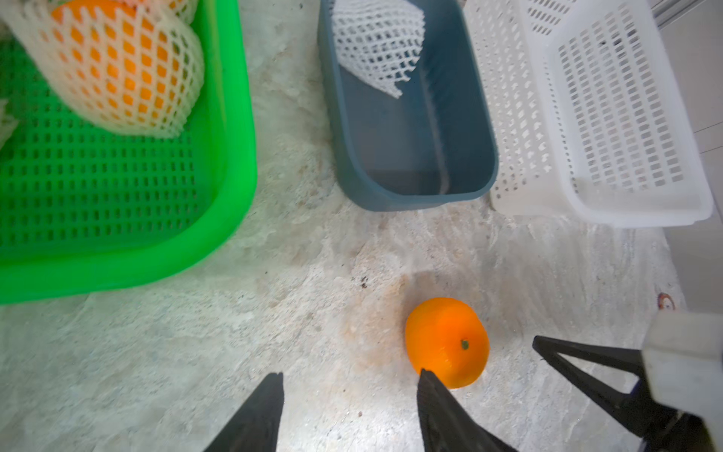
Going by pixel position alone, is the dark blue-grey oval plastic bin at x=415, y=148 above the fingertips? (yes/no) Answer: Yes.
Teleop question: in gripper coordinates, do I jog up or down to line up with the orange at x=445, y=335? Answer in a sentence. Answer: Move down.
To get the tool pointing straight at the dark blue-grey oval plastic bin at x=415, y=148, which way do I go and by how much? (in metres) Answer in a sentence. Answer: Adjust 0.072 meters right and 0.038 meters up.
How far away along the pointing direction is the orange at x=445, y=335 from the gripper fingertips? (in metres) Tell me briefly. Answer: About 0.097 meters.
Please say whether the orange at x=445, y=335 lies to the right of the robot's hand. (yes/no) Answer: Yes.
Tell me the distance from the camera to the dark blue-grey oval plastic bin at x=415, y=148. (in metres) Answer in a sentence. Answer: Its depth is about 0.294 meters.
